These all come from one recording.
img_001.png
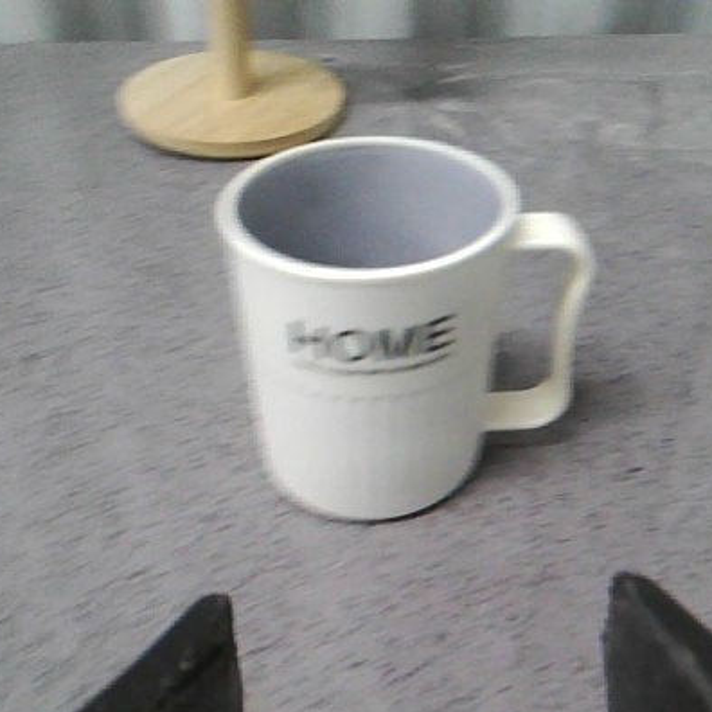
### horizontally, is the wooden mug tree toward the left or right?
Left

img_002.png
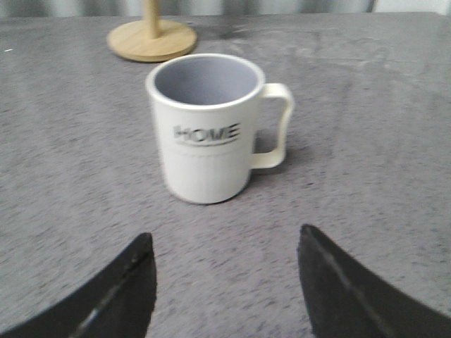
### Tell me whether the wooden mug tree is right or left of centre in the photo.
Left

